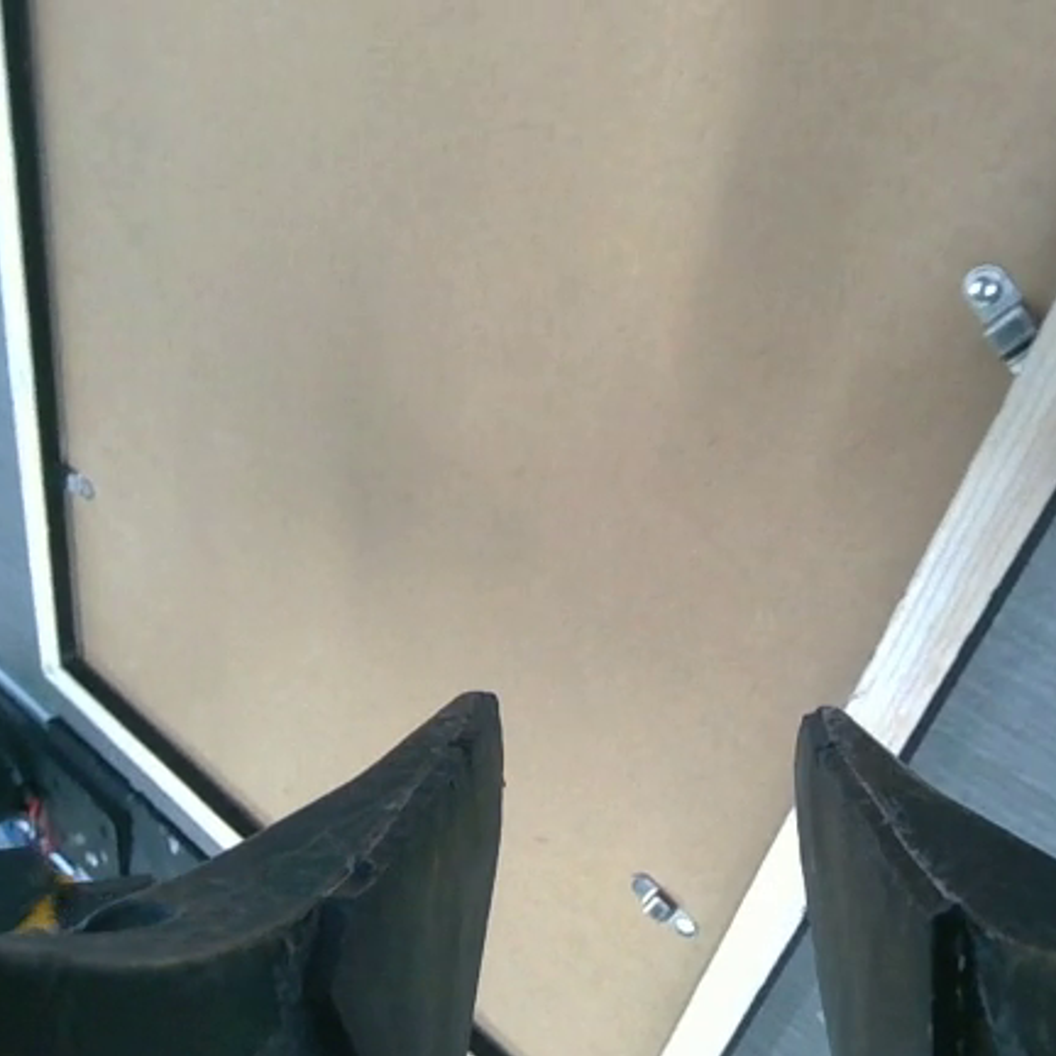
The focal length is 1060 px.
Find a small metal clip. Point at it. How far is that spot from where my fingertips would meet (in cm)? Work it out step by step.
Where the fingertips would meet: at (645, 728), depth ≈ 14.9 cm
Small metal clip: at (993, 294), depth ≈ 18.0 cm
Ahead = object depth - fingertip depth = 18.0 - 14.9 = 3.1 cm
Right of the fingertips ≈ 5.9 cm
Down from the fingertips ≈ -7.0 cm
Distance = sqrt(ahead^2 + right^2 + down^2) = sqrt(3.1^2 + 5.9^2 + (-7.0)^2) = 9.7 cm
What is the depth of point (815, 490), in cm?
21.5
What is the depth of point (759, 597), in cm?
23.3
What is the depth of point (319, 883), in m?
0.08
